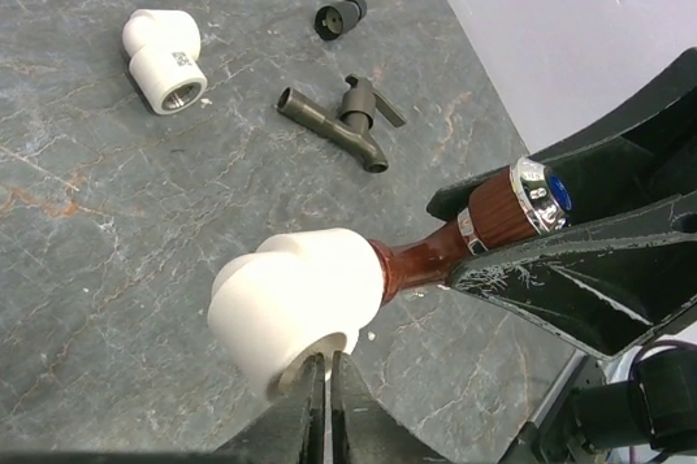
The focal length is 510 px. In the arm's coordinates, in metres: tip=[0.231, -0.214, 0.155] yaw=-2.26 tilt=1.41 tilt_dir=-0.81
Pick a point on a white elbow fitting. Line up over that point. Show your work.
White elbow fitting: pixel (290, 300)
Where the gripper would land: (149, 448)
Gap right in the image ≈ -0.019 m (measured parallel to the ground, though from here the point appears right of the landing spot)
Gap up in the image ≈ 0.012 m
Image right, in the arm's axes = (cos(yaw), sin(yaw)) = (cos(-2.26), sin(-2.26)) = (-0.636, -0.772)
Image up, in the arm's axes = (-sin(yaw), cos(yaw)) = (0.772, -0.636)
Move = gap right × image right + gap up × image up = -0.019 × (-0.636, -0.772) + 0.012 × (0.772, -0.636) = (0.021, 0.007) m
Target = tip + move = (0.231, -0.214) + (0.021, 0.007) = (0.252, -0.207) m
Distance to move = √(0.021² + 0.007²) = 0.022 m
Lined up before the move (within 0.02 m)? 0.022 ≥ 0.02, so no
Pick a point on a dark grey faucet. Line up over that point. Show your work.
Dark grey faucet: pixel (347, 130)
Where the gripper would land: (149, 448)
Gap right in the image ≈ 0.109 m
Gap up in the image ≈ 0.265 m
Image right, in the arm's axes = (cos(yaw), sin(yaw)) = (cos(-2.26), sin(-2.26)) = (-0.636, -0.772)
Image up, in the arm's axes = (-sin(yaw), cos(yaw)) = (0.772, -0.636)
Move = gap right × image right + gap up × image up = 0.109 × (-0.636, -0.772) + 0.265 × (0.772, -0.636) = (0.135, -0.253) m
Target = tip + move = (0.231, -0.214) + (0.135, -0.253) = (0.366, -0.467) m
Distance to move = √(0.135² + (-0.253)²) = 0.287 m
Lined up before the move (within 0.02 m)? 0.287 ≥ 0.02, so no
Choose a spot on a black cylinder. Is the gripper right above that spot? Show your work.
Black cylinder: pixel (336, 17)
Where the gripper would land: (149, 448)
Gap right in the image ≈ 0.092 m
Gap up in the image ≈ 0.389 m
Image right, in the arm's axes = (cos(yaw), sin(yaw)) = (cos(-2.26), sin(-2.26)) = (-0.636, -0.772)
Image up, in the arm's axes = (-sin(yaw), cos(yaw)) = (0.772, -0.636)
Move = gap right × image right + gap up × image up = 0.092 × (-0.636, -0.772) + 0.389 × (0.772, -0.636) = (0.242, -0.318) m
Target = tip + move = (0.231, -0.214) + (0.242, -0.318) = (0.473, -0.532) m
Distance to move = √(0.242² + (-0.318)²) = 0.400 m
Lined up (within 0.02 m)? 0.400 ≥ 0.02, so no
